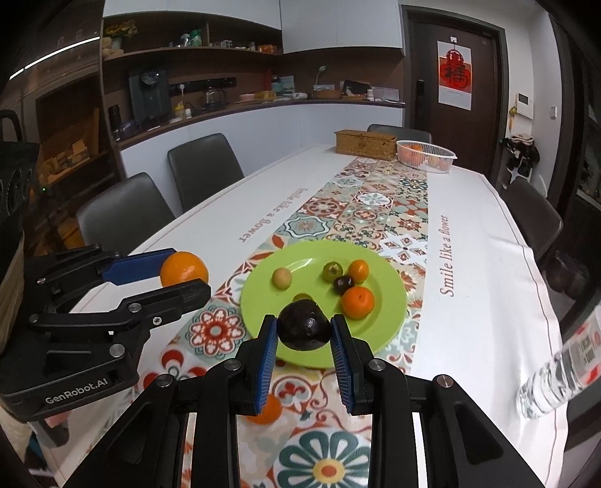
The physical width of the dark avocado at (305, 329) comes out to 2.7 centimetres.
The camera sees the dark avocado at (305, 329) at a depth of 10.8 centimetres.
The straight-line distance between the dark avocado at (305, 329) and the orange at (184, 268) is 8.0 centimetres.
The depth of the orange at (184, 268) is 12.6 centimetres.
